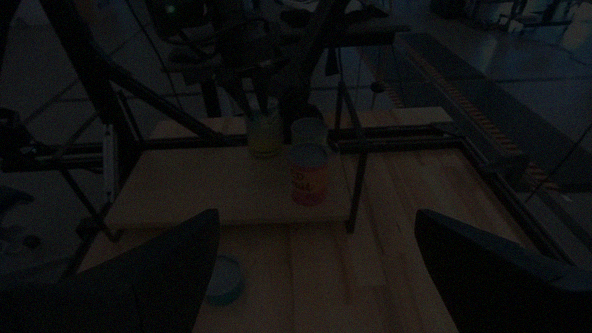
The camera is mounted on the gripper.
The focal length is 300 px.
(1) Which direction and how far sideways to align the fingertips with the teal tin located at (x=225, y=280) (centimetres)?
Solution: I'd say 10.5 cm left.
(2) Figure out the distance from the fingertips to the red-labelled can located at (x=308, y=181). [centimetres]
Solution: 35.0 cm away.
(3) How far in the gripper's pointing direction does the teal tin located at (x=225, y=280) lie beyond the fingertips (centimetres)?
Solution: 24.1 cm from the fingertips.
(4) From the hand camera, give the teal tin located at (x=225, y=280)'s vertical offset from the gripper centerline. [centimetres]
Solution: Target offset 23.6 cm down.
